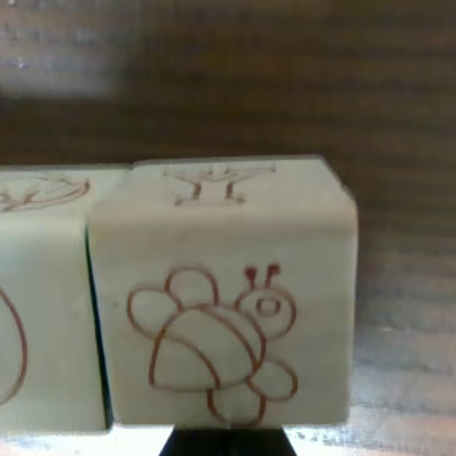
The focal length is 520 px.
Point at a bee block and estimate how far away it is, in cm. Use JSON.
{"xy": [225, 235], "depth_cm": 5.7}
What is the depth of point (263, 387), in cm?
6.3
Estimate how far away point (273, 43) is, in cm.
7.9
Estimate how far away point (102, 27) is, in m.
0.079
